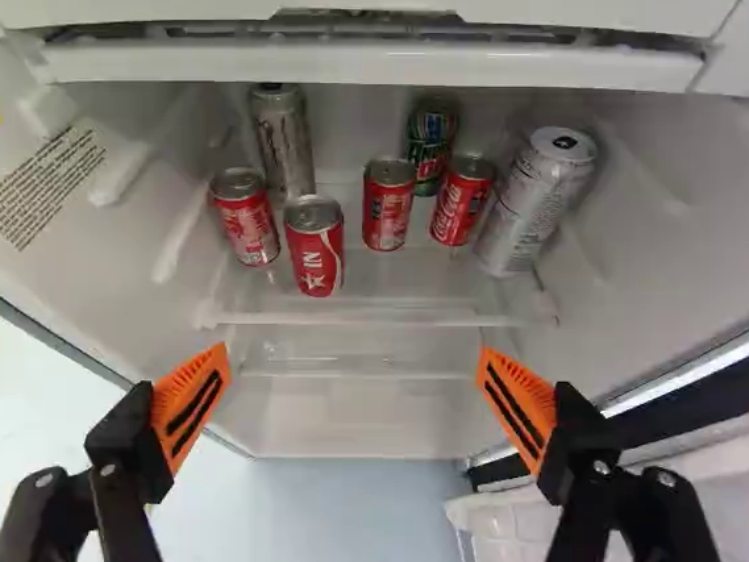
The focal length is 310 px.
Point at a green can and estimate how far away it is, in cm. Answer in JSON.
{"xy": [433, 117], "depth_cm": 37.8}
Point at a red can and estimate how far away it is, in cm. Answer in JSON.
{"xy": [312, 216], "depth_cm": 29.4}
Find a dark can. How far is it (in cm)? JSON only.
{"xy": [388, 179], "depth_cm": 33.0}
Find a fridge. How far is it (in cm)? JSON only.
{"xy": [73, 209], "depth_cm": 19.0}
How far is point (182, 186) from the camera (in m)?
0.309
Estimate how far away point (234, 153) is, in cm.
42.0
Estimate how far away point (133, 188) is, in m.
0.241
